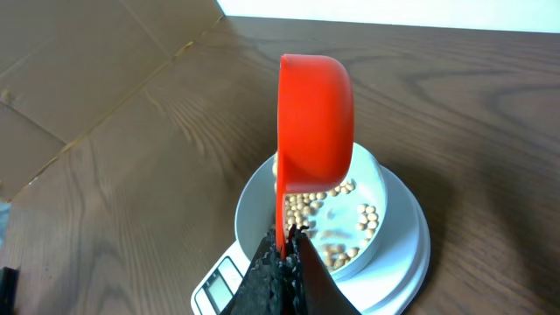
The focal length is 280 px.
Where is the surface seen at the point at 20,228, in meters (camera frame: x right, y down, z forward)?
(-0.567, 0.161, 0.621)

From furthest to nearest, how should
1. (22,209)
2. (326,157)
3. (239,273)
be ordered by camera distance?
1. (22,209)
2. (239,273)
3. (326,157)

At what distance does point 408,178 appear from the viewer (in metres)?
0.276

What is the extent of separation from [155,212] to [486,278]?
407 millimetres

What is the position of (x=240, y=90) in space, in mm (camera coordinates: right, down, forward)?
(-71, -125, 543)

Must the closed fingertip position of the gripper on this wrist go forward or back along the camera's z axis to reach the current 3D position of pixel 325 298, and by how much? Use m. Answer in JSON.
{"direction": "back", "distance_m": 0.037}

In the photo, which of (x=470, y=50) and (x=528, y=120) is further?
(x=470, y=50)

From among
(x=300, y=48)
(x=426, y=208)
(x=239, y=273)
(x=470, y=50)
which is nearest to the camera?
(x=426, y=208)

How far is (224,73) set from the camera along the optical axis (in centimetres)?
62.3

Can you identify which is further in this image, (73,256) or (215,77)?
(215,77)

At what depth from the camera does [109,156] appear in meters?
0.634

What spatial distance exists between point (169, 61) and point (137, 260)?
25.75 inches

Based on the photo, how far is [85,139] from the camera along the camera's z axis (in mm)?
782

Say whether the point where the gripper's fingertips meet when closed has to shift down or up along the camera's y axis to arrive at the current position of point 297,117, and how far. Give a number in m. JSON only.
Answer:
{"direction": "up", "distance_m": 0.047}

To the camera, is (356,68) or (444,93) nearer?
(444,93)

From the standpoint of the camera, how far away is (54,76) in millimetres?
717

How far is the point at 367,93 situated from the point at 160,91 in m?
0.564

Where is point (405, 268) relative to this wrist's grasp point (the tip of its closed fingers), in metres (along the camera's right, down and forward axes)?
(0.089, 0.043, 0.101)

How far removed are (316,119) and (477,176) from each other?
0.745 ft

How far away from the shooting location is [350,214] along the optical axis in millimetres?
231

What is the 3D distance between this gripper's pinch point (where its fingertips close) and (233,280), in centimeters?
20.1

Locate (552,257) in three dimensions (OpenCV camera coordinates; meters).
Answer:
(0.188, 0.069, 0.193)

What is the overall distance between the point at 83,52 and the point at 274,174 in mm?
748

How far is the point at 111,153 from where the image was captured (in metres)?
0.642

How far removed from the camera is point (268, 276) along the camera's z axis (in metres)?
0.070

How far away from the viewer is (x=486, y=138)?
0.264 metres

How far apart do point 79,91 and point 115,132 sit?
182mm
